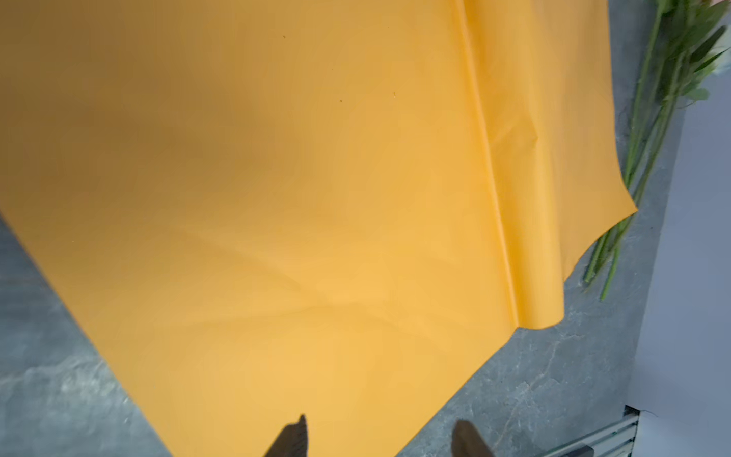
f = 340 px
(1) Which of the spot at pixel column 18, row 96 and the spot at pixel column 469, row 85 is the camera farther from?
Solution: spot at pixel column 469, row 85
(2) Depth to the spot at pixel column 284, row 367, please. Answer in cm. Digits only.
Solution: 20.8
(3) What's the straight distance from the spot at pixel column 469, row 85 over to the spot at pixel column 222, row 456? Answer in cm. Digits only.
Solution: 29.3
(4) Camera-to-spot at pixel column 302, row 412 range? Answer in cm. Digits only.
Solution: 21.7
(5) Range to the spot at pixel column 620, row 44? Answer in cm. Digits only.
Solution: 42.1
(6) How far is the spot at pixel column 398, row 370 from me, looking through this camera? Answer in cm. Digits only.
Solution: 26.1
